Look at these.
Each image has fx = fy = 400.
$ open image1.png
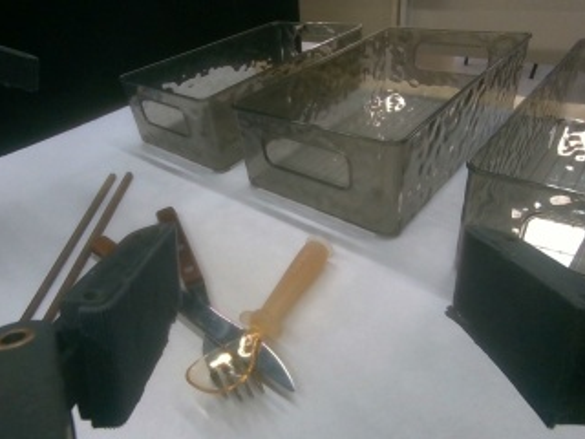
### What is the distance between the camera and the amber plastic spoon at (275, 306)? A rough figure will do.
about 9 inches

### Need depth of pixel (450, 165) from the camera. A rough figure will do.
about 13 inches

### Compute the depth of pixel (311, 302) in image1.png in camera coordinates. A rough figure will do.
about 10 inches

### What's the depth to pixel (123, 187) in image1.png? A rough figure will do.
about 15 inches

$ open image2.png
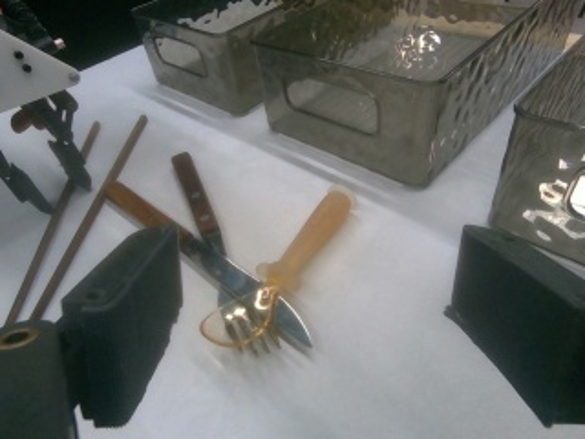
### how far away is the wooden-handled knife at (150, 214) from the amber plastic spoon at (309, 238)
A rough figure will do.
about 5 inches

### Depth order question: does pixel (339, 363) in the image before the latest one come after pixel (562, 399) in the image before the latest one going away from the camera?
yes

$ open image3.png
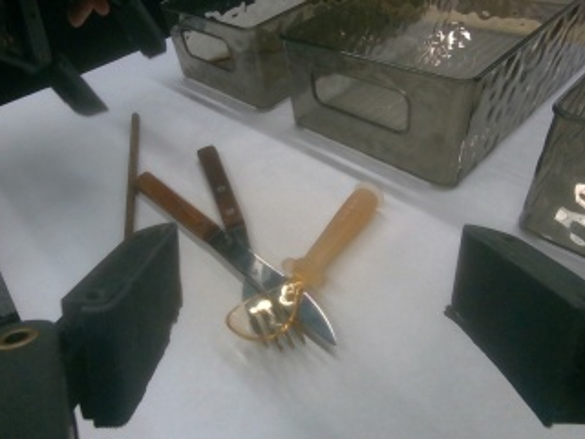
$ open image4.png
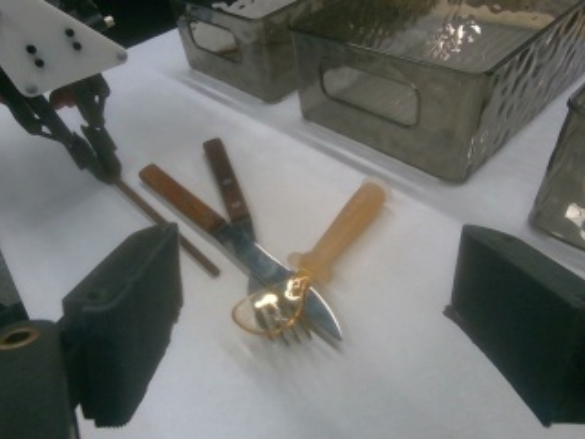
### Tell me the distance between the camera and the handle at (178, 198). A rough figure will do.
about 11 inches

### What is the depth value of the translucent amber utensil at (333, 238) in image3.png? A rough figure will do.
about 9 inches

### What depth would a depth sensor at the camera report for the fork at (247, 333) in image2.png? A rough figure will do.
about 8 inches

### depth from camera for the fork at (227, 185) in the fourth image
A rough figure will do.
about 11 inches

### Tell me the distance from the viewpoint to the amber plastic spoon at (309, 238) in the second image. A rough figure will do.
about 9 inches

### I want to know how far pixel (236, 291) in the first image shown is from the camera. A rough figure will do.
about 10 inches

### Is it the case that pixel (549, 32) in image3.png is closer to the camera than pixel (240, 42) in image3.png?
yes

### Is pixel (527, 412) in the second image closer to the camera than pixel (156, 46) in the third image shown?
yes

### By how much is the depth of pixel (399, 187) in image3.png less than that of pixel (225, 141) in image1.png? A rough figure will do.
4 inches

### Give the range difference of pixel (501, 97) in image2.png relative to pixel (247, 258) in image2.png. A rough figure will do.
about 2 inches

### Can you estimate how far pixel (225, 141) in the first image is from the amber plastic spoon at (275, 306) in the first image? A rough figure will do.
about 8 inches

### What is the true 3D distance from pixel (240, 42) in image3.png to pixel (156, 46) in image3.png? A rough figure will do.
about 3 inches

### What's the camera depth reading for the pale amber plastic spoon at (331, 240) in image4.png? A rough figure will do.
about 9 inches

